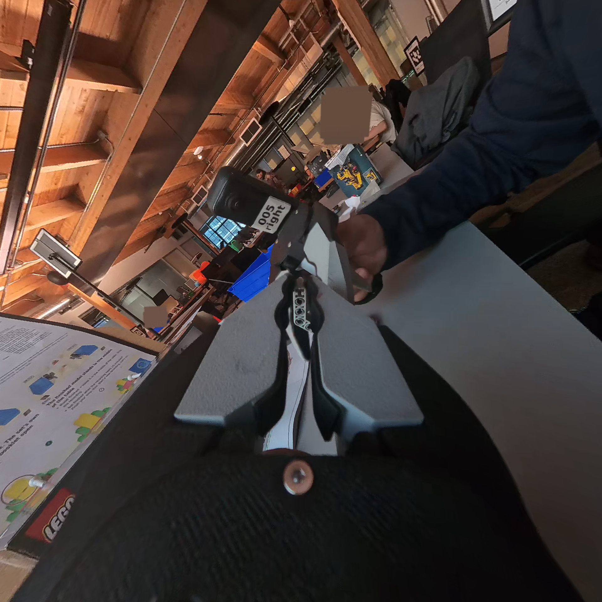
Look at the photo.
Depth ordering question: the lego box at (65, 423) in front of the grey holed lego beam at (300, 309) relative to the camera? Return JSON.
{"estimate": false}
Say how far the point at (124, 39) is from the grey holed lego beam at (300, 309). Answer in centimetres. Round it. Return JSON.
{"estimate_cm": 463}
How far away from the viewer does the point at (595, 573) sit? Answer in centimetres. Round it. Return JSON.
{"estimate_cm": 10}
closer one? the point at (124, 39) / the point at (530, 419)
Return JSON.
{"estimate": "point at (530, 419)"}
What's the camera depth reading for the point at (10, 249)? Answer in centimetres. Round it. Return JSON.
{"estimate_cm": 366}
